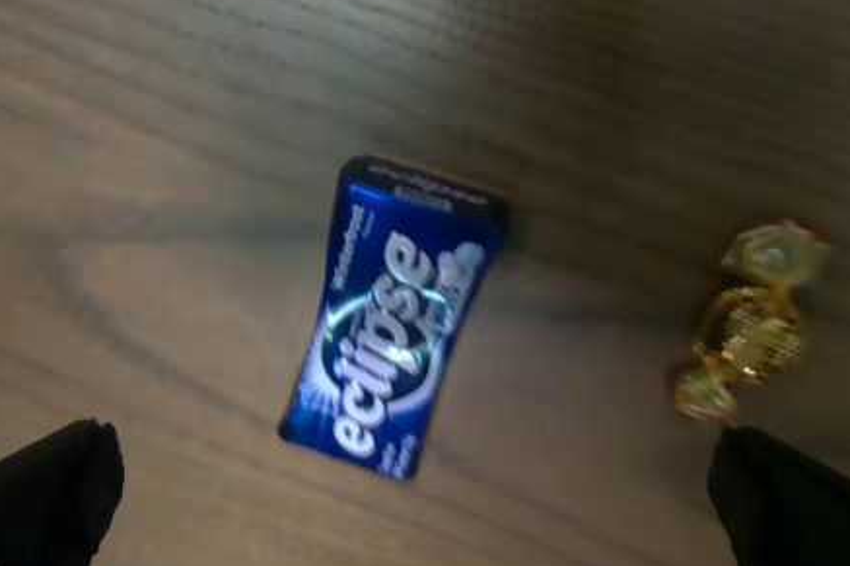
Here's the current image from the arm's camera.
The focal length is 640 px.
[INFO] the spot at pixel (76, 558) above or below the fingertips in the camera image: Below.
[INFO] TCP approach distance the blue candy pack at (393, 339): 4.7 centimeters.
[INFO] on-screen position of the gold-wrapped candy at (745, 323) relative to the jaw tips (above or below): Above.
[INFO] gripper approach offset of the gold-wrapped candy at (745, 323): 4.9 centimeters.
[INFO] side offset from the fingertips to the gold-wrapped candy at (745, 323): Right: 7.4 centimeters.
